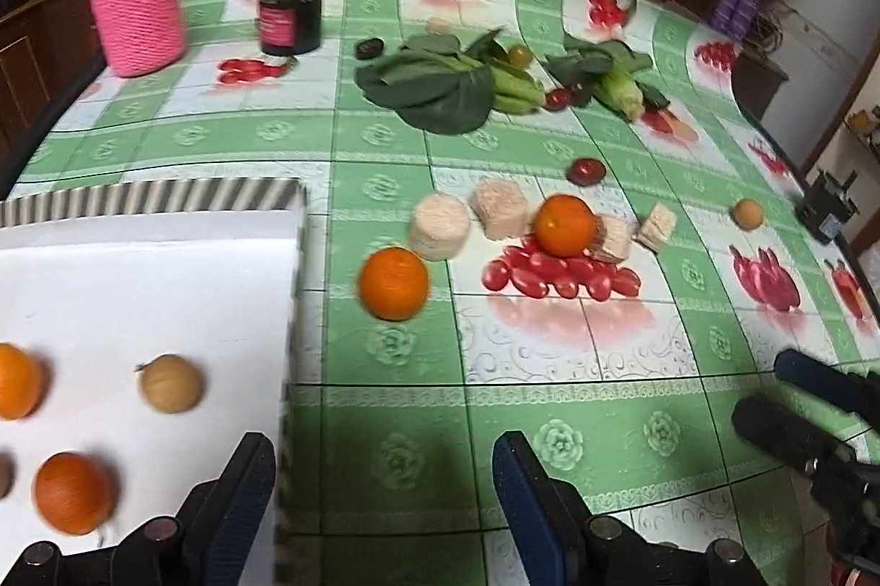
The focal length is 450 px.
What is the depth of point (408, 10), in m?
0.40
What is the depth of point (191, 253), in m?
0.20
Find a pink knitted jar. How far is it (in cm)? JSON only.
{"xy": [136, 8], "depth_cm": 25.5}
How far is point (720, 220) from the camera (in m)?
0.27
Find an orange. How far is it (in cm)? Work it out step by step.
Pixel: (394, 277)
Edge pixels: (393, 247), (393, 321)
Size in pixels = 321 - 247 = 74 px
Actual size: about 3.1 cm
Depth = focal length * actual size / size in pixels = 450 * 3.1 / 74 = 18.9 cm
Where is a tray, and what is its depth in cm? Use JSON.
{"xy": [104, 279], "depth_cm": 19.2}
